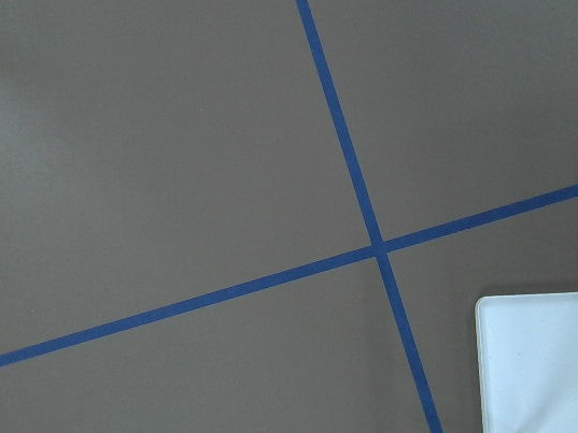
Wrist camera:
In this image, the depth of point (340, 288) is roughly 42.9 cm.
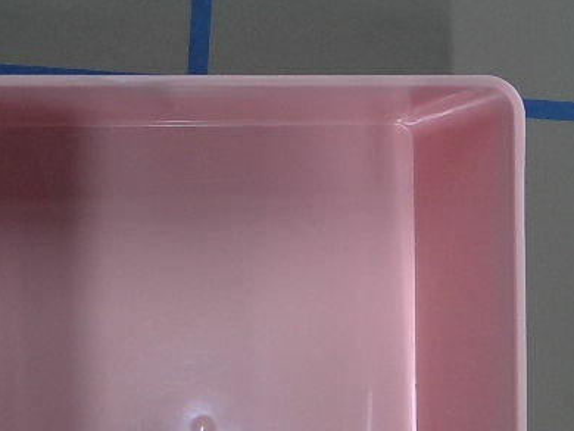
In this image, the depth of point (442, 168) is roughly 32.0 cm.
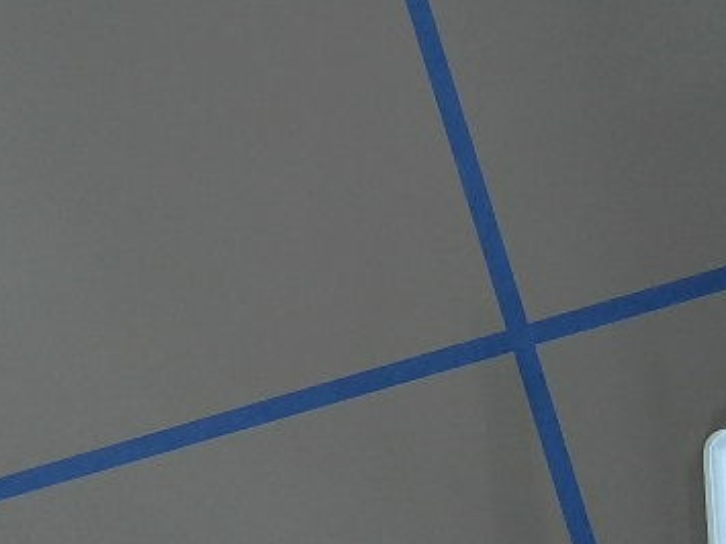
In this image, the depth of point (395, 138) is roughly 43.8 cm.
